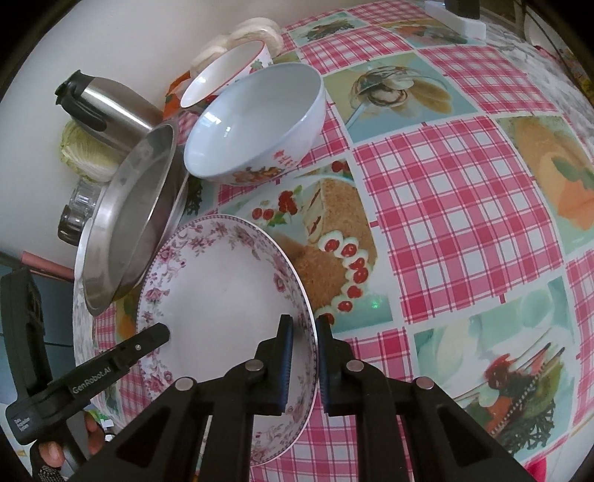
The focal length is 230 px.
Relative to the camera, the surface at 318,270 sits at a depth of 140 mm.
The surface at 306,76 is at a depth of 120 mm.
Relative to the camera, the surface at 209,323 sits at a depth of 159 mm.
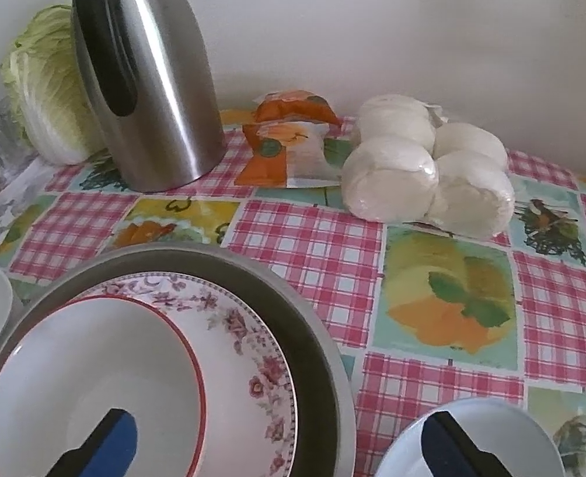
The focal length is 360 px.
Relative to the camera, the surface at 510,335 sits at a depth of 228 mm.
The surface at 482,188 is at a depth of 244 mm.
Relative to the camera, the surface at 71,214 sits at a depth of 344 mm.
